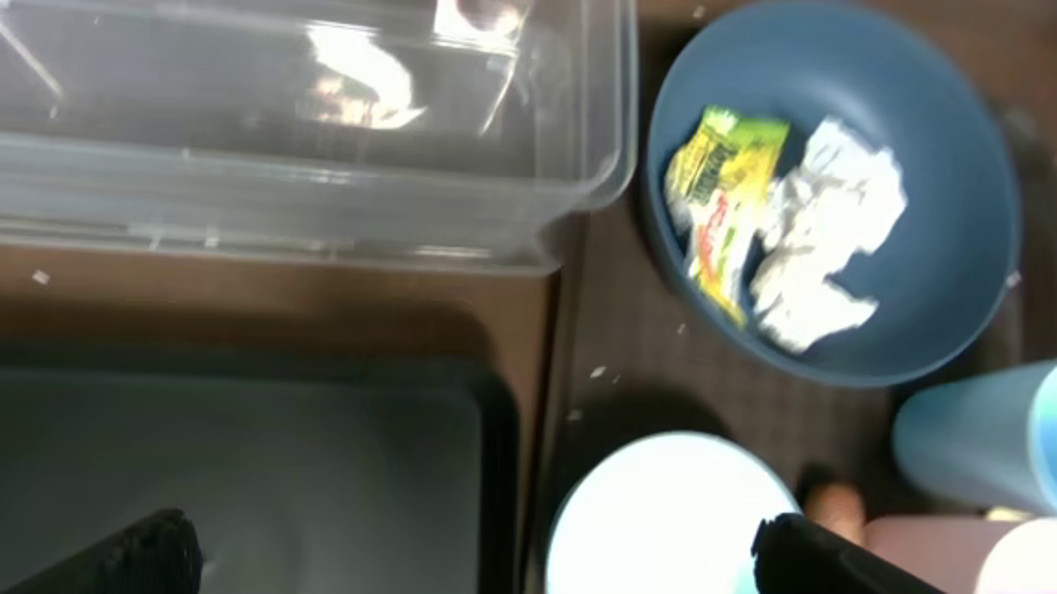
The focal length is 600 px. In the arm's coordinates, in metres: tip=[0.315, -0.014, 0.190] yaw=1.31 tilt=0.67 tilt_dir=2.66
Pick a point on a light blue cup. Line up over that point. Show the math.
Light blue cup: pixel (978, 425)
Spot straight below the gripper: (403, 482)
Error right in the image ~ 0.261 m
Error up in the image ~ 0.027 m
Image right, in the arm's axes = (cos(yaw), sin(yaw)) = (cos(1.31), sin(1.31)) = (0.258, 0.966)
Image up, in the arm's axes = (-sin(yaw), cos(yaw)) = (-0.966, 0.258)
Move = error right * image right + error up * image up = 0.261 * (0.258, 0.966) + 0.027 * (-0.966, 0.258) = (0.041, 0.259) m
Target = tip + move = (0.315, -0.014) + (0.041, 0.259) = (0.356, 0.245) m
Distance to move = sqrt(0.041**2 + 0.259**2) = 0.262 m
Lined up to begin with (within 0.02 m)? 0.262 >= 0.02, so no
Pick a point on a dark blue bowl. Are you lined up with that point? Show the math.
Dark blue bowl: pixel (797, 63)
Spot straight below the gripper: (403, 482)
Error right in the image ~ 0.213 m
Error up in the image ~ 0.230 m
Image right, in the arm's axes = (cos(yaw), sin(yaw)) = (cos(1.31), sin(1.31)) = (0.258, 0.966)
Image up, in the arm's axes = (-sin(yaw), cos(yaw)) = (-0.966, 0.258)
Move = error right * image right + error up * image up = 0.213 * (0.258, 0.966) + 0.230 * (-0.966, 0.258) = (-0.167, 0.265) m
Target = tip + move = (0.315, -0.014) + (-0.167, 0.265) = (0.148, 0.251) m
Distance to move = sqrt((-0.167)**2 + 0.265**2) = 0.313 m
Lined up (within 0.02 m)? 0.313 >= 0.02, so no
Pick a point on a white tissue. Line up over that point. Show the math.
White tissue: pixel (838, 200)
Spot straight below the gripper: (403, 482)
Error right in the image ~ 0.215 m
Error up in the image ~ 0.141 m
Image right, in the arm's axes = (cos(yaw), sin(yaw)) = (cos(1.31), sin(1.31)) = (0.258, 0.966)
Image up, in the arm's axes = (-sin(yaw), cos(yaw)) = (-0.966, 0.258)
Move = error right * image right + error up * image up = 0.215 * (0.258, 0.966) + 0.141 * (-0.966, 0.258) = (-0.081, 0.244) m
Target = tip + move = (0.315, -0.014) + (-0.081, 0.244) = (0.234, 0.230) m
Distance to move = sqrt((-0.081)**2 + 0.244**2) = 0.257 m
Lined up to begin with (within 0.02 m)? 0.257 >= 0.02, so no
